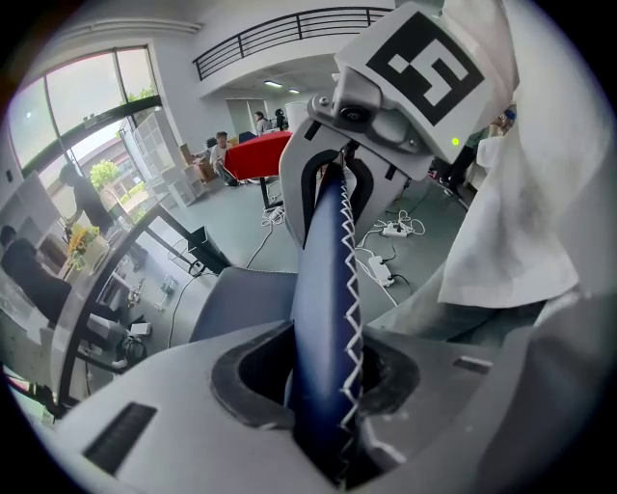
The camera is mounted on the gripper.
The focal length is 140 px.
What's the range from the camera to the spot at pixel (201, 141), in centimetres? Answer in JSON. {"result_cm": 306.7}
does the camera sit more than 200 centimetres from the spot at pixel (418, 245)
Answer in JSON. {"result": false}
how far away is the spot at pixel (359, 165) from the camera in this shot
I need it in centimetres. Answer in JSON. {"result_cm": 9.9}
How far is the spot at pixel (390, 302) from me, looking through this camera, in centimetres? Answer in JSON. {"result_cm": 80.4}
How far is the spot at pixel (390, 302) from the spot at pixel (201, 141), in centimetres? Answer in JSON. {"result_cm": 552.6}
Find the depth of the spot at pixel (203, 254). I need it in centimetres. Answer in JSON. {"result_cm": 94.7}
